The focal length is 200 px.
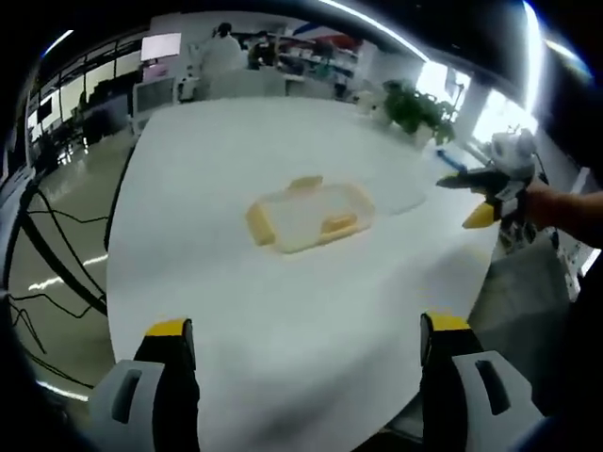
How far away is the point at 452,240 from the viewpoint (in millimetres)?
340

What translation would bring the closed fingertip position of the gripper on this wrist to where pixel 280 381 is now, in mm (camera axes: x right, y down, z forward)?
(-23, 95, 21)

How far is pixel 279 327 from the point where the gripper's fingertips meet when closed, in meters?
0.084

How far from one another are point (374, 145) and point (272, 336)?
0.634 meters

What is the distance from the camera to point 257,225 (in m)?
0.267

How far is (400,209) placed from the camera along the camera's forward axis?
0.372 meters

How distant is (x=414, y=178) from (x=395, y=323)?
17.06 inches

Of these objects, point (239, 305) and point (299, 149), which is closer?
point (239, 305)

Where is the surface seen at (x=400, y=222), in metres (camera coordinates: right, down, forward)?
(0.173, -0.008, 0.342)

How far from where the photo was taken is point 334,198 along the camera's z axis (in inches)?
13.68

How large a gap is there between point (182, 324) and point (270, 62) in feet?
15.376

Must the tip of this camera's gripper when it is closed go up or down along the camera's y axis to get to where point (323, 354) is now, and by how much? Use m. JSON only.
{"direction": "down", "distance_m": 0.078}

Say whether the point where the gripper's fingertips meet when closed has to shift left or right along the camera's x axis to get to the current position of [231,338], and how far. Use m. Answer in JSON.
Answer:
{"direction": "left", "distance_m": 0.072}

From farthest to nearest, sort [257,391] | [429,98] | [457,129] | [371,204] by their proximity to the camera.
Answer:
[457,129] > [429,98] > [371,204] > [257,391]

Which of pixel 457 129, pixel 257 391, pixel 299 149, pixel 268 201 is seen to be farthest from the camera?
pixel 457 129

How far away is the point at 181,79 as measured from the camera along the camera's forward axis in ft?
5.456

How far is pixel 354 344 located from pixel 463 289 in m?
0.231

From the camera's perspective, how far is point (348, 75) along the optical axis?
4.289m

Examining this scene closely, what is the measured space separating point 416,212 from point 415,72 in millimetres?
6260

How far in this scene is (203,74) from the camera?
150.4 cm

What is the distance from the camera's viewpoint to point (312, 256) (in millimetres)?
254

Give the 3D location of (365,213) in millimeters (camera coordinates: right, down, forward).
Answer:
(100, -23, 335)

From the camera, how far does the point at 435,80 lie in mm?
3542

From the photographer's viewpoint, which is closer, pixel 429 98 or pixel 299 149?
pixel 299 149

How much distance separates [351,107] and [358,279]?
1.196m

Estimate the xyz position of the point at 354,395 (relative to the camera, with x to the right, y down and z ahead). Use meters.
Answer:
(0.047, 0.168, 0.142)

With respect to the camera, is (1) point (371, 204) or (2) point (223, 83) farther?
(2) point (223, 83)
